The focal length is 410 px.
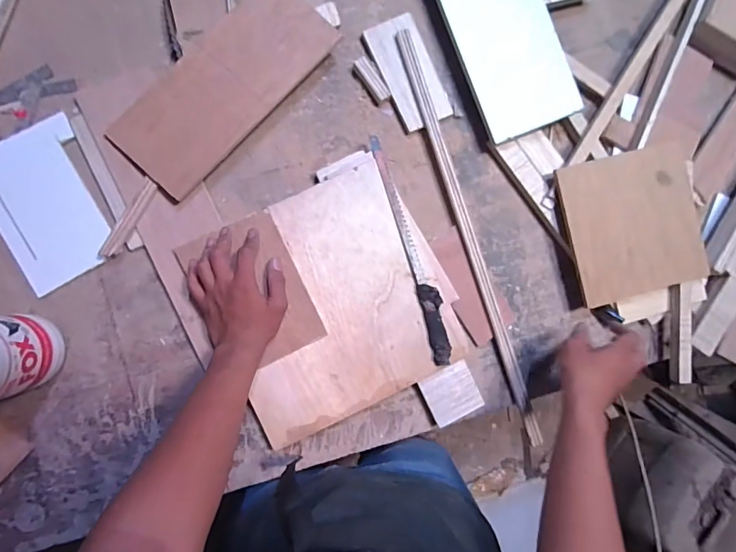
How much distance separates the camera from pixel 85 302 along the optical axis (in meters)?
0.549

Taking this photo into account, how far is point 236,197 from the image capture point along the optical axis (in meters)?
0.569

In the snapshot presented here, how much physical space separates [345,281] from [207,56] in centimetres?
35.6

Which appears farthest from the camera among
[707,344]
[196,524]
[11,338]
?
[707,344]

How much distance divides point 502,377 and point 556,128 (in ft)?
1.264

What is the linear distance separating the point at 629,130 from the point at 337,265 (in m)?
0.488

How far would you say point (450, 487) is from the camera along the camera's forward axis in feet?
1.727

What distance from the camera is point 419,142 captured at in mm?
594

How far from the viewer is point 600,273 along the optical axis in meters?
0.582

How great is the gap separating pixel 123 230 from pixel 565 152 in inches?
25.13

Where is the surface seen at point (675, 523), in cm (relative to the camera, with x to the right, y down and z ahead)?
(78.4, 63.3, 104.2)

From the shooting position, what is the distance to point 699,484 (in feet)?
3.424

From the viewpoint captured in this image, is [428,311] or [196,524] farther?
[428,311]

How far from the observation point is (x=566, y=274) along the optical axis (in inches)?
24.56

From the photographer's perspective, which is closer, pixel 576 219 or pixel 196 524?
pixel 196 524

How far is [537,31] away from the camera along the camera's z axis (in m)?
0.585

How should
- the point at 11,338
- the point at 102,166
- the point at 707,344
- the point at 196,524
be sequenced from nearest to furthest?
1. the point at 196,524
2. the point at 11,338
3. the point at 102,166
4. the point at 707,344

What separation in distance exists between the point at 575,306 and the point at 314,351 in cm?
39.8

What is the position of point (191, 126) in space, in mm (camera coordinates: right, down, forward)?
(-226, -191, 523)

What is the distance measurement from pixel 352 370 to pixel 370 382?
1.17 inches

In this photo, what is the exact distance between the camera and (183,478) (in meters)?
0.332

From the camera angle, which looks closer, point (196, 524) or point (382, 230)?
point (196, 524)

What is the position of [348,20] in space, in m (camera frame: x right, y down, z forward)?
(-0.028, -0.370, 0.591)
